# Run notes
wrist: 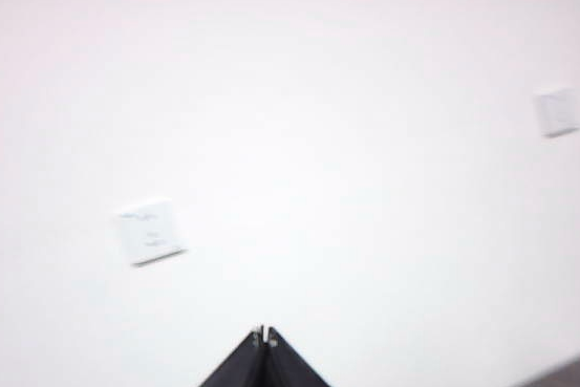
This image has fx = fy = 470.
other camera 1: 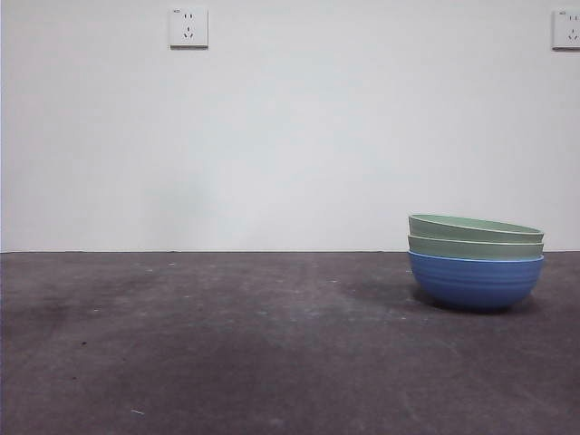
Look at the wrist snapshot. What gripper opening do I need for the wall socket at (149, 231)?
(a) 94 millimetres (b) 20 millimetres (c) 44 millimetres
(a) 94 millimetres
